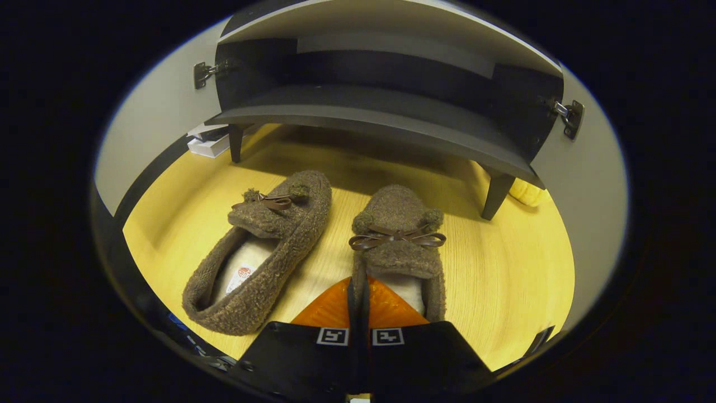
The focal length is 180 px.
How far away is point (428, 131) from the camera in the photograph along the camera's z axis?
14.4 cm

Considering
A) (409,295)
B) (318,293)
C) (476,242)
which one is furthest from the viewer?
(476,242)

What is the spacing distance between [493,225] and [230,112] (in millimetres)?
438

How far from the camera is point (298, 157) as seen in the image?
282 mm

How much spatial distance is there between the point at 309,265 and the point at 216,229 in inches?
5.59

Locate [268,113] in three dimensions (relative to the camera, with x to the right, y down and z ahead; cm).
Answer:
(-10.2, -11.7, 15.7)

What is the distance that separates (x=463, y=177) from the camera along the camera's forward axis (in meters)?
0.28

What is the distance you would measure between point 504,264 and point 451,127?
0.699ft

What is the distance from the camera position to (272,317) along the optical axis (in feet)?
0.41

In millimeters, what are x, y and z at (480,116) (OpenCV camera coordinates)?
(244, -203, 252)

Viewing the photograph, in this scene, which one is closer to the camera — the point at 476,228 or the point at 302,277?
the point at 302,277

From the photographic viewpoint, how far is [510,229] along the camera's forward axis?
0.21 m

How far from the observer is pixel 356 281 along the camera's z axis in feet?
0.41

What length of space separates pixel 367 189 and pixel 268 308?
198 mm

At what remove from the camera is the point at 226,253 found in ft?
0.40

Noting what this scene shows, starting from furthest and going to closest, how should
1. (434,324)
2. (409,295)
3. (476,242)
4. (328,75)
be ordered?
1. (328,75)
2. (476,242)
3. (409,295)
4. (434,324)

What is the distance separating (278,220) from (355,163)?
0.614 feet

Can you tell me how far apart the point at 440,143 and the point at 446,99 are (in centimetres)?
26.5

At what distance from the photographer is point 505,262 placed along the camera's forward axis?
6.87 inches

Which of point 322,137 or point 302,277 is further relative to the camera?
point 322,137

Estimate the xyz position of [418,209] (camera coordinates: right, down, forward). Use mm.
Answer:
(56, 4, 161)

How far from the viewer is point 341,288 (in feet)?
0.40

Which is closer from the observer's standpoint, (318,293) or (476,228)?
(318,293)
